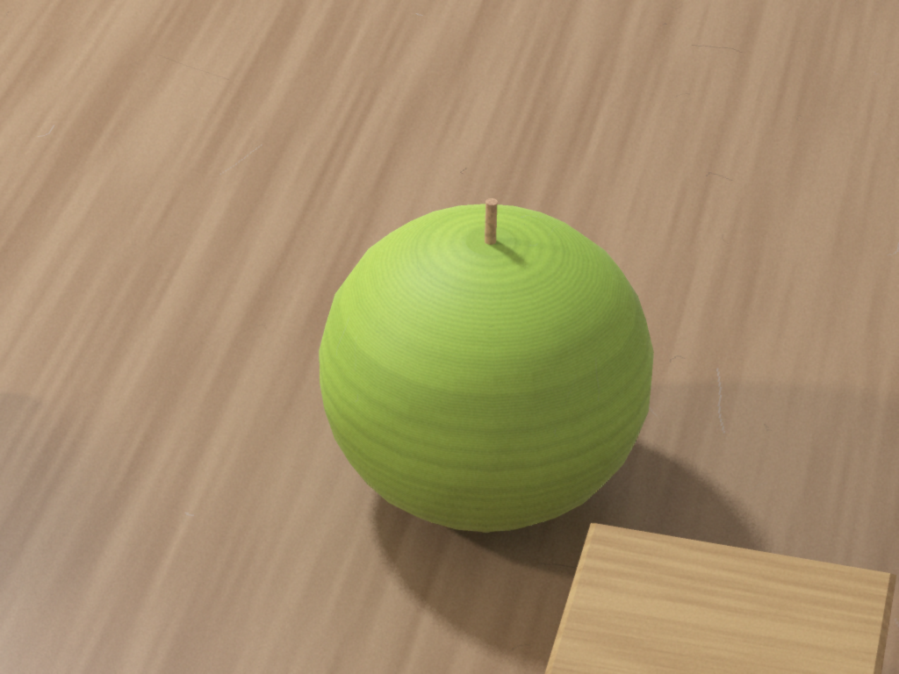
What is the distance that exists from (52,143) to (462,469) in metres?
0.209

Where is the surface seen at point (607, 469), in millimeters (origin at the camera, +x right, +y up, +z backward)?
(34, -29, -592)

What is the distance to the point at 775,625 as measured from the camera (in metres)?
0.533

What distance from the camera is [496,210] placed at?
580 millimetres

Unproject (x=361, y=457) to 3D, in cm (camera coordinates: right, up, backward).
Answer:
(-1.9, -2.6, -59.0)

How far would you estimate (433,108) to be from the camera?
0.754 m

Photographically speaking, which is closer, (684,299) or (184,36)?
(684,299)

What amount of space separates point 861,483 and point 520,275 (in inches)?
4.13

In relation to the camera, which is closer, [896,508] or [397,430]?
[397,430]

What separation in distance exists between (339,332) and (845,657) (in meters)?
0.133

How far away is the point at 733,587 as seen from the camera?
541mm

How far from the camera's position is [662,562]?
0.547 metres

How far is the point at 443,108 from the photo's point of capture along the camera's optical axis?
2.473 ft

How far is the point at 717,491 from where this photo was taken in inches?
24.63

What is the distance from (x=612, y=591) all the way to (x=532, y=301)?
0.225 feet

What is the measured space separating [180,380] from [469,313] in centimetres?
10.8

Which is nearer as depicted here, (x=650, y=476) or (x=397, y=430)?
(x=397, y=430)

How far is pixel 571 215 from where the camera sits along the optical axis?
71.3 centimetres

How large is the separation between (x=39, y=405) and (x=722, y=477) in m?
0.160

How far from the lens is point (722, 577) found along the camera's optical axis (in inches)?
21.41

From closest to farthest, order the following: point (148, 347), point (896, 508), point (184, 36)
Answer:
point (896, 508) < point (148, 347) < point (184, 36)

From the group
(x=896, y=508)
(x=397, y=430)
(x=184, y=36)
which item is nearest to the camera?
(x=397, y=430)

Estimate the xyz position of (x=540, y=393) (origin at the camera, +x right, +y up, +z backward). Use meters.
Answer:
(0.019, -0.012, -0.571)
